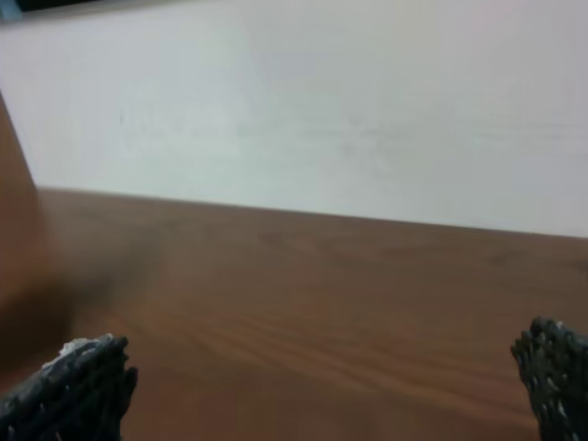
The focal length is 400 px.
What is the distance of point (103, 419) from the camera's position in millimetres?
85

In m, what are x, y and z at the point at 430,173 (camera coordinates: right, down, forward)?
(0.209, -0.072, 0.597)

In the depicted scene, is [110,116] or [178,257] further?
[110,116]

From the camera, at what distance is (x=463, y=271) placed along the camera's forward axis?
0.475m

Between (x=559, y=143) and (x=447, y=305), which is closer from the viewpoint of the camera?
(x=447, y=305)

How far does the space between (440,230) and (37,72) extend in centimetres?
88.6

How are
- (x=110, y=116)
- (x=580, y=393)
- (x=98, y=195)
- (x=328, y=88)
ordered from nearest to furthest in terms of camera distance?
(x=580, y=393) < (x=328, y=88) < (x=110, y=116) < (x=98, y=195)

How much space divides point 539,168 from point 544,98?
94 mm

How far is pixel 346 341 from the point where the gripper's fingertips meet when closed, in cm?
30.9

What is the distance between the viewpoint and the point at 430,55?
530 mm

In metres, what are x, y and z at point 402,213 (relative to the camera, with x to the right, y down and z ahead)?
(0.178, -0.011, 0.642)

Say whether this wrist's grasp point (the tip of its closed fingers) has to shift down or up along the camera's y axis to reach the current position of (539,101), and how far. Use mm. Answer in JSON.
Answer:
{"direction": "up", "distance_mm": 189}

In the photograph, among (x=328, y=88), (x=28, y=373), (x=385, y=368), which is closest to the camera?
(x=385, y=368)

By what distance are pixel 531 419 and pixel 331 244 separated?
13.07 inches

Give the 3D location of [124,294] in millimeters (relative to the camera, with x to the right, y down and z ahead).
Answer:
(-213, 94, 511)

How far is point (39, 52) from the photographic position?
84.4 centimetres

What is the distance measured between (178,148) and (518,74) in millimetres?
597

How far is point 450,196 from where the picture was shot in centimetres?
59.7

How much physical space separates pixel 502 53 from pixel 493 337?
1.169 feet

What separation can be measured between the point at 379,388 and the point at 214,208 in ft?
1.653

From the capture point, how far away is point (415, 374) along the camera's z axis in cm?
34.2

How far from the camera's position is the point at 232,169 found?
2.479 ft

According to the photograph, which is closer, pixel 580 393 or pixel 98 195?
pixel 580 393

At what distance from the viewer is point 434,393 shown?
0.320 meters

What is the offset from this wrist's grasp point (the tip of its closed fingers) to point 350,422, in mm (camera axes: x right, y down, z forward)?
(40, 122, 211)

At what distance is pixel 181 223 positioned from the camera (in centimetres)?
70.5

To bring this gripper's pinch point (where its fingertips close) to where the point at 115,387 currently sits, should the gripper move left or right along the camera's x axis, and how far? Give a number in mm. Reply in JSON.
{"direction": "left", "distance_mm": 43}
